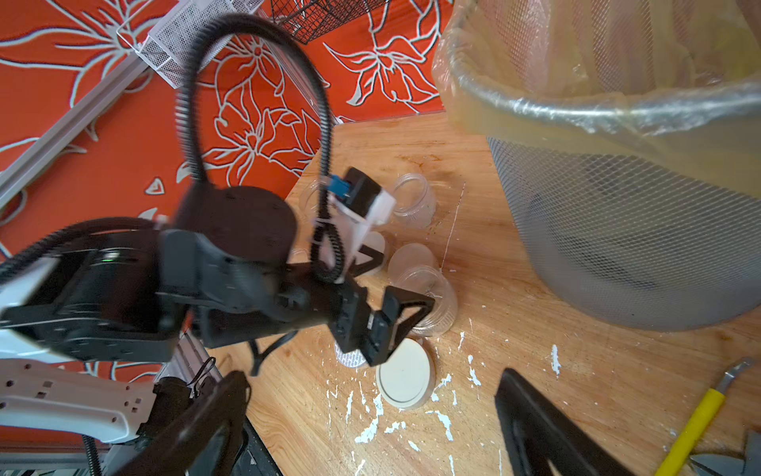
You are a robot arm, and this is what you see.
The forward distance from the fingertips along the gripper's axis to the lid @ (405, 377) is 17.9 cm.
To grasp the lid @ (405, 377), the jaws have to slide right.
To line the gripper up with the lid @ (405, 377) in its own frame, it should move 4.3 cm right and 23.7 cm down.
